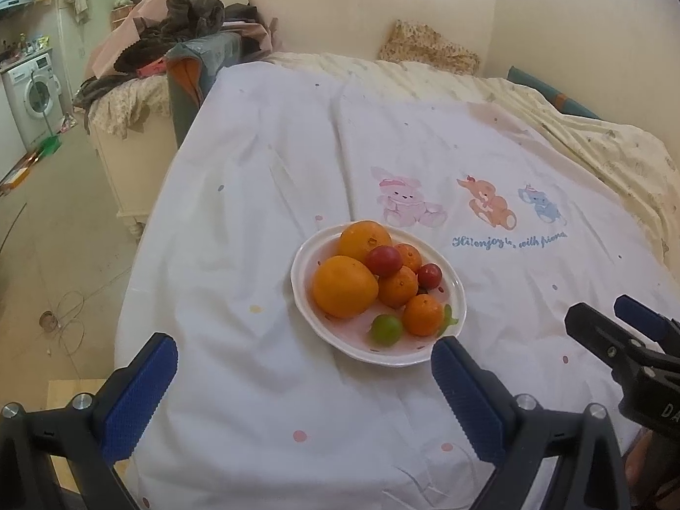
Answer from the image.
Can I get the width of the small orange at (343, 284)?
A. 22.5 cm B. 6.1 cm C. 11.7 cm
B
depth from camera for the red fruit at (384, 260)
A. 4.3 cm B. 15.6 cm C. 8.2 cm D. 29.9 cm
D
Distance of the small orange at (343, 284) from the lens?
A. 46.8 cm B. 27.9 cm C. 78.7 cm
B
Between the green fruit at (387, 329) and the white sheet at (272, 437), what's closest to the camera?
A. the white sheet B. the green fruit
A
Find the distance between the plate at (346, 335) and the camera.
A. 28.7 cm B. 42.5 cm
A
